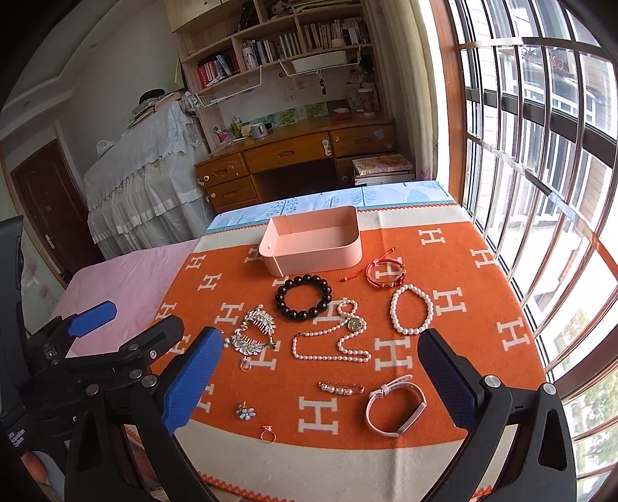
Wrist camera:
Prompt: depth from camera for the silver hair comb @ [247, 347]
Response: It's roughly 31.5 centimeters from the lens.

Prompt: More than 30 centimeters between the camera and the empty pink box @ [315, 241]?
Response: Yes

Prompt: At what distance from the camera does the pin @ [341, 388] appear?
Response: That's 24.5 centimeters.

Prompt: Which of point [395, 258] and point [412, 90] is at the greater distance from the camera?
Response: I think point [412, 90].

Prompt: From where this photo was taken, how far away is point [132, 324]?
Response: It's roughly 58.7 centimeters from the lens.

